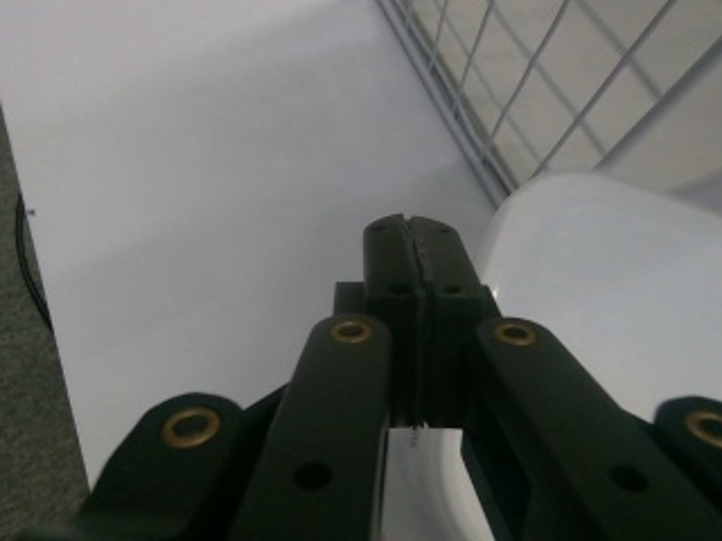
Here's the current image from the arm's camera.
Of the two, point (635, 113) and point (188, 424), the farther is point (635, 113).
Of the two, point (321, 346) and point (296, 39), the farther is point (296, 39).
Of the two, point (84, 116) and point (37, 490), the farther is point (37, 490).
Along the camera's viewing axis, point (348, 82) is 221 millimeters out.
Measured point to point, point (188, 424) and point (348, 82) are 191 millimeters apart.
